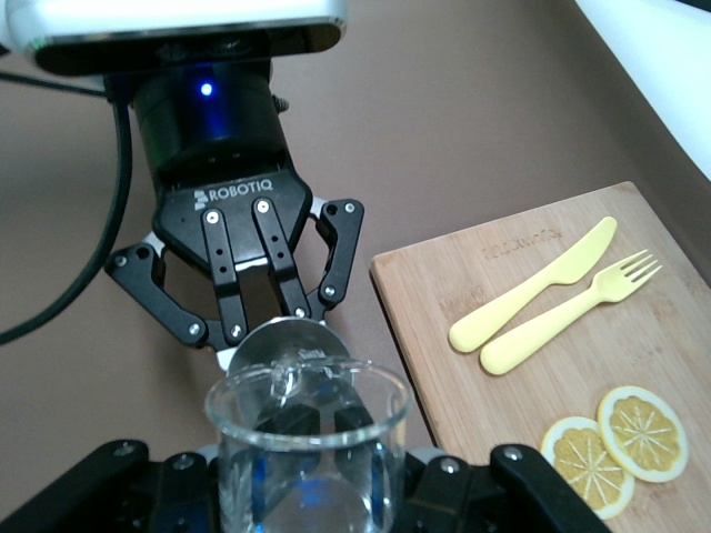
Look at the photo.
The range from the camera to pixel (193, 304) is 12.9 inches.
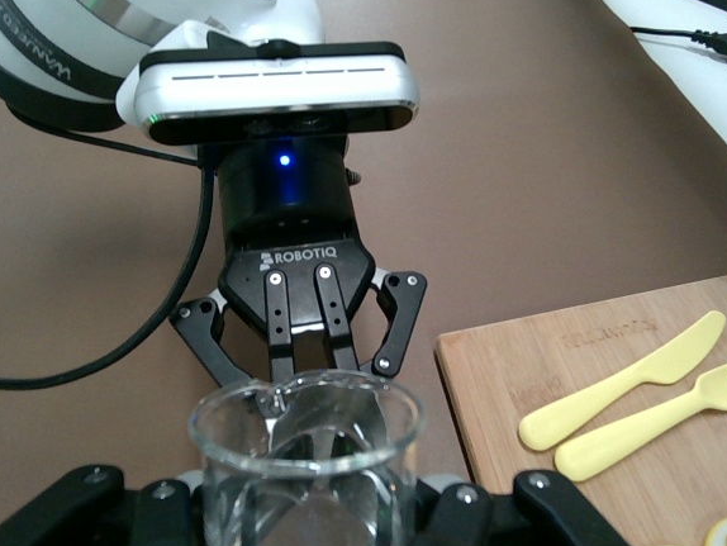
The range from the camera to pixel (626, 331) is 13.4 inches.
